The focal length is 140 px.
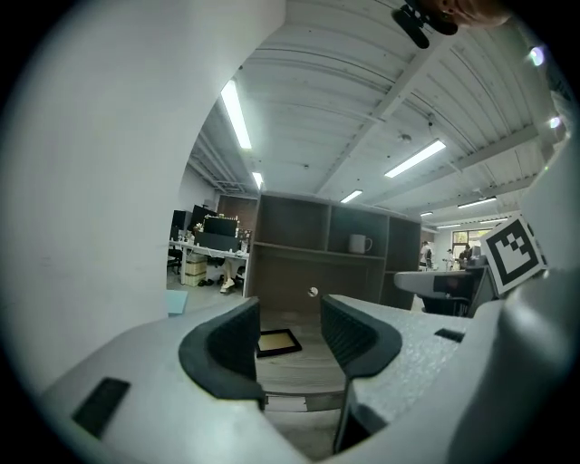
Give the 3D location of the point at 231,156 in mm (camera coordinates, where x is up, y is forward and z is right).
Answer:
(1883, 3054, -1543)

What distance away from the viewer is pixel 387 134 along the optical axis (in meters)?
1.695

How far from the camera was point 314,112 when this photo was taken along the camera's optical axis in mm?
1644

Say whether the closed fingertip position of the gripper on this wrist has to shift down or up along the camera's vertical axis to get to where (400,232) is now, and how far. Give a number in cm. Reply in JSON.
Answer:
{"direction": "up", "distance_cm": 4.0}

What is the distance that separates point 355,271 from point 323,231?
313 mm

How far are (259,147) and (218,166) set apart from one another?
57.52 inches

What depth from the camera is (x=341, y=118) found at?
1650 millimetres

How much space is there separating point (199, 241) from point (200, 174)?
2.784 metres

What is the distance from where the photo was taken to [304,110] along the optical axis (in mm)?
1622

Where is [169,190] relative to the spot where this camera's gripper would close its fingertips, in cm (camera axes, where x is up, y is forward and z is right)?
(14.9, 14.9, -30.4)

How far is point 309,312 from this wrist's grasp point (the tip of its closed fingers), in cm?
68.9

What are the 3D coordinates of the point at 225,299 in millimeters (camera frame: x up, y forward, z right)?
(-1235, 2140, -1196)

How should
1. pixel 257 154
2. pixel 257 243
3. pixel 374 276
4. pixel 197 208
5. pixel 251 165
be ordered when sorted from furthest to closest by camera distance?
pixel 197 208 → pixel 251 165 → pixel 257 154 → pixel 374 276 → pixel 257 243

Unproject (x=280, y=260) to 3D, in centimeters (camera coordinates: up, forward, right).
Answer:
(-15.6, 69.0, -6.1)

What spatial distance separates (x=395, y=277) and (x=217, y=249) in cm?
257.2

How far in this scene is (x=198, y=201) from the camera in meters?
4.060

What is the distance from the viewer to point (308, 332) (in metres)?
0.492

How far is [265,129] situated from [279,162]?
1124mm

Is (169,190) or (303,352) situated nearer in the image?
(169,190)

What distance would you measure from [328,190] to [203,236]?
3881 millimetres

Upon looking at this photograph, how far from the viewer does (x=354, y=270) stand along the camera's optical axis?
0.704 meters

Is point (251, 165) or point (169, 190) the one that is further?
point (251, 165)

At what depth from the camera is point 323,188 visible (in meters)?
4.064

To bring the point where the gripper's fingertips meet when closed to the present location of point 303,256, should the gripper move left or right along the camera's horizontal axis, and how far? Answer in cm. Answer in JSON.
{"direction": "right", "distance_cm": 4.7}

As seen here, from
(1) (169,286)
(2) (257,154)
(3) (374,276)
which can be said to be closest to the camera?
(3) (374,276)

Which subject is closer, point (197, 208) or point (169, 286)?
point (169, 286)

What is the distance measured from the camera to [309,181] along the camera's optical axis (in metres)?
4.035
